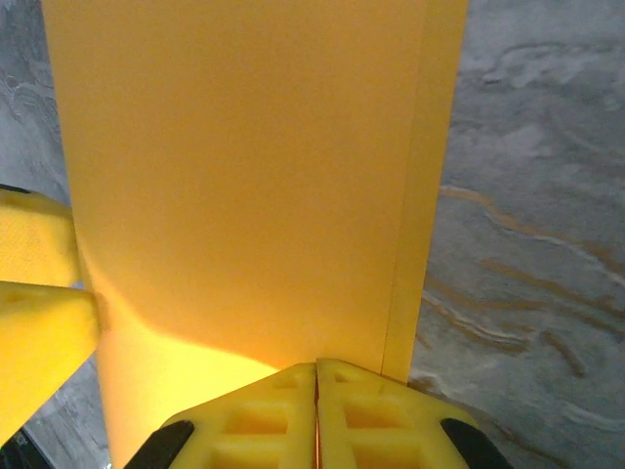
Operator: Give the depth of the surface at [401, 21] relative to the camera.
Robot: ~7 cm
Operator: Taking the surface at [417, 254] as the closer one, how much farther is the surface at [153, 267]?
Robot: ~5 cm
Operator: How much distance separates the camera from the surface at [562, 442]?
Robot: ~6 cm
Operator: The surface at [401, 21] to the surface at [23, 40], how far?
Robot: ~18 cm
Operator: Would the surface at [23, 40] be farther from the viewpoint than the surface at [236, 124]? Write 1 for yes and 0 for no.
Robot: 1
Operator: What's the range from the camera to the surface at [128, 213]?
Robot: ~12 cm
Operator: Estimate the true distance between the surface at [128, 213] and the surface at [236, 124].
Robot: ~5 cm
